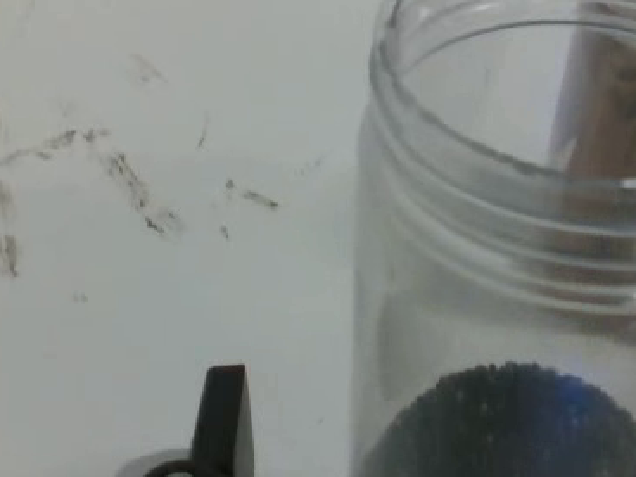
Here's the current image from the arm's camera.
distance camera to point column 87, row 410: 13 inches
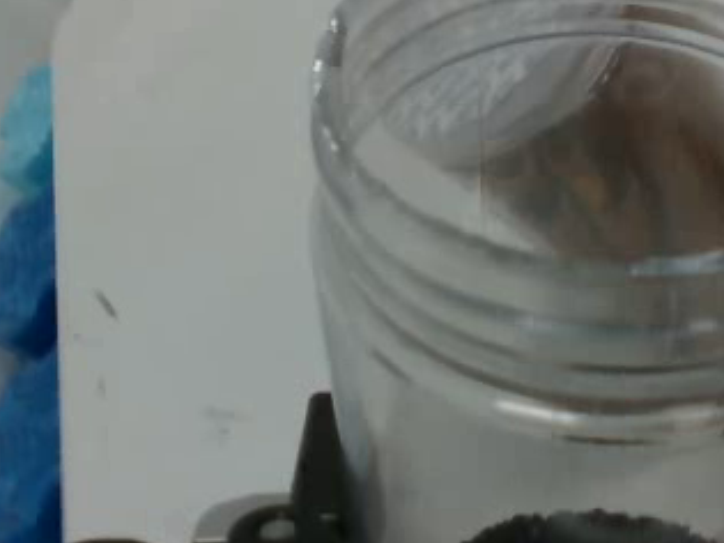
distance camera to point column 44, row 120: 36 inches
